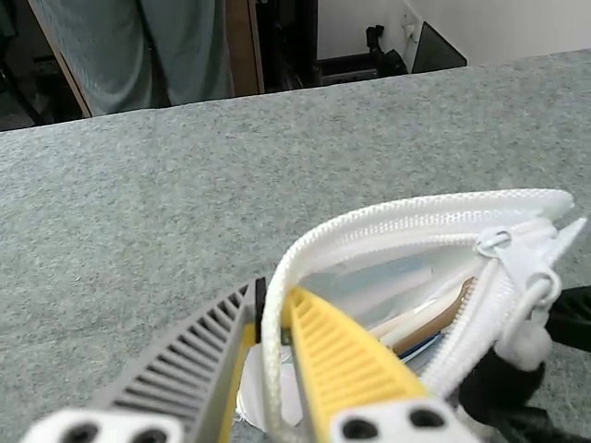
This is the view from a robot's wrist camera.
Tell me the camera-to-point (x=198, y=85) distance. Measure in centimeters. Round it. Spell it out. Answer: ninety-two centimetres
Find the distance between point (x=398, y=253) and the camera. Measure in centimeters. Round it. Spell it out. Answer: sixteen centimetres
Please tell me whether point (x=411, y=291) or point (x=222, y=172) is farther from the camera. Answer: point (x=222, y=172)
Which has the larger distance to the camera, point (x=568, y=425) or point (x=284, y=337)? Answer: point (x=568, y=425)
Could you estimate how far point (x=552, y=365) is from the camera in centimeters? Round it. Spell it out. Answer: thirty centimetres
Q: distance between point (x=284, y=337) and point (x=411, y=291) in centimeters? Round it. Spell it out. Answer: seven centimetres
